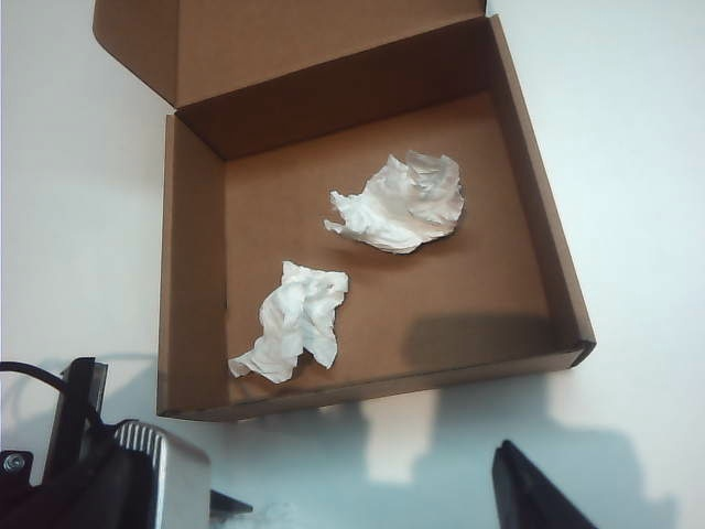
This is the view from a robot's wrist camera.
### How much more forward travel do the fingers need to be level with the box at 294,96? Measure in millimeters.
It's 252 millimeters.

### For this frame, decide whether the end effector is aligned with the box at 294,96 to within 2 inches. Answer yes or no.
yes

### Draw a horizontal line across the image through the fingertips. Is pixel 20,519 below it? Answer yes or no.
Yes.

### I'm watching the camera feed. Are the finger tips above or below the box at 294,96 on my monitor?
In the image, the finger tips are below the box at 294,96.

